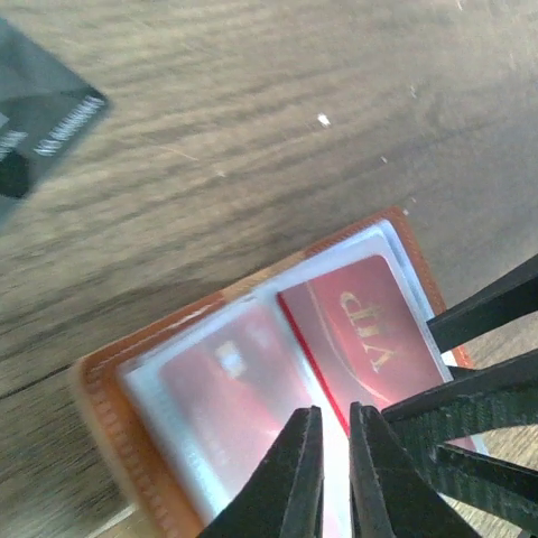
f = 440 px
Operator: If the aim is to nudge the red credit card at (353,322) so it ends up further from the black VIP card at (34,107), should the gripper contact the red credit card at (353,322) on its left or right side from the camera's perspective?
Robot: Left.
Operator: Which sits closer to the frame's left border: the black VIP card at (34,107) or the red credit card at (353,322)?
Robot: The black VIP card.
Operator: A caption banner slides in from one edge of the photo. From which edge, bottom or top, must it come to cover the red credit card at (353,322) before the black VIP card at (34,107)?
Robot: Bottom.
